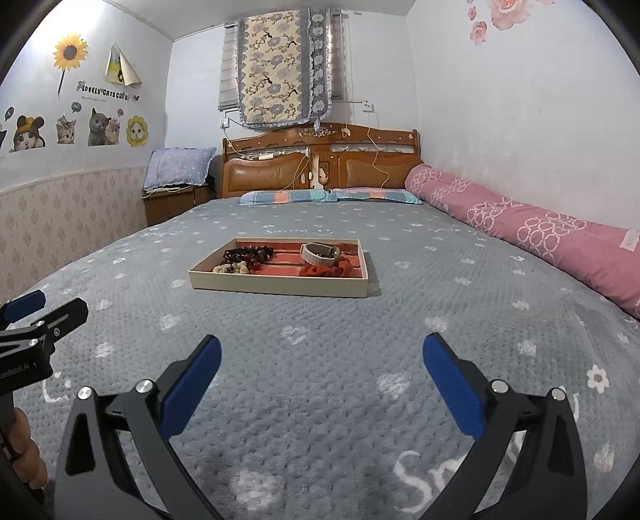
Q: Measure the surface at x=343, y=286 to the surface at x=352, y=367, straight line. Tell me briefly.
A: distance from the surface at x=343, y=286 to the surface at x=352, y=367 is roughly 165 mm
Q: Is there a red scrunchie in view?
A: Yep.
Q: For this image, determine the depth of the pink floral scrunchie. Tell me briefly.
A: I can't find the pink floral scrunchie in this picture.
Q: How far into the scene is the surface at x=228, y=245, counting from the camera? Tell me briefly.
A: The surface at x=228, y=245 appears at a camera distance of 594 mm.
